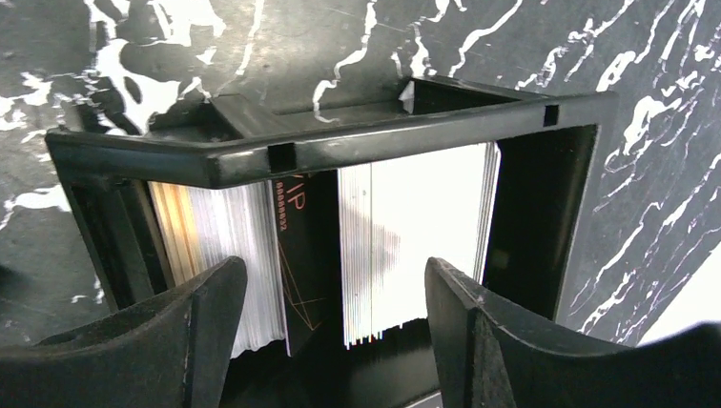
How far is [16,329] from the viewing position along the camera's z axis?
158 mm

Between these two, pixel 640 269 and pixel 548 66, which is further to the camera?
pixel 640 269

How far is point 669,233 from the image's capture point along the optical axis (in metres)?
0.365

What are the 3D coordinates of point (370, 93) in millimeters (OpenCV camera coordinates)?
(5, -50, 189)

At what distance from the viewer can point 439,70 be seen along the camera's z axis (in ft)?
0.661

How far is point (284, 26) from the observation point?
0.535 ft

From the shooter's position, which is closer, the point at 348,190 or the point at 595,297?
the point at 348,190

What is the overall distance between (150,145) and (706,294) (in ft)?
1.786

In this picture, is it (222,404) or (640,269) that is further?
(640,269)

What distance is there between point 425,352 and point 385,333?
0.019m

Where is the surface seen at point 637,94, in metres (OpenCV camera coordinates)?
(0.183, -0.072, 0.275)

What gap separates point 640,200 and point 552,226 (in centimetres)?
22.4

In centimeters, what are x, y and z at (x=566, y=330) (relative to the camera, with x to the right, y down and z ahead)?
(3.9, 2.4, 7.7)

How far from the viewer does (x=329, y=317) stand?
175mm

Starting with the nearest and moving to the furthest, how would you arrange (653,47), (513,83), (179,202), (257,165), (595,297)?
(257,165)
(179,202)
(513,83)
(653,47)
(595,297)

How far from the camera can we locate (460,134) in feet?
0.387

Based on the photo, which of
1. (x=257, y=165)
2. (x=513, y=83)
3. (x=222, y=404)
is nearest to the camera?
(x=257, y=165)

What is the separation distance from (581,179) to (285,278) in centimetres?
11.2

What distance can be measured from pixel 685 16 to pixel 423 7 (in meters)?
0.199

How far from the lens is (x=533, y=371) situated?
0.061 metres

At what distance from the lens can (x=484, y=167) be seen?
0.155 meters

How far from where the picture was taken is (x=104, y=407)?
62 mm

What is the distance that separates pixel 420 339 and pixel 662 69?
0.249 m
